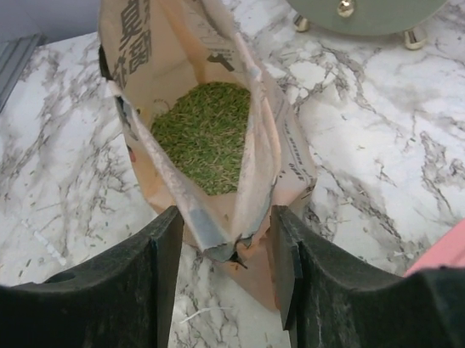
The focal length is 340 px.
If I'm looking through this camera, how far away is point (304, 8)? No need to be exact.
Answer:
43 centimetres
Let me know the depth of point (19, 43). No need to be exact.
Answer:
66 centimetres
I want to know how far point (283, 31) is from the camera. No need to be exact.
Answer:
49 centimetres
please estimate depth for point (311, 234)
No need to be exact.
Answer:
11 centimetres
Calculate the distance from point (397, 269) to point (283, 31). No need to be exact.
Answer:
37 centimetres
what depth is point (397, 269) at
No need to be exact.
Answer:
25 centimetres
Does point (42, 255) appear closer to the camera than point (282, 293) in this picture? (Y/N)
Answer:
N
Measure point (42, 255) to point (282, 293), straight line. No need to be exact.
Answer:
30 centimetres
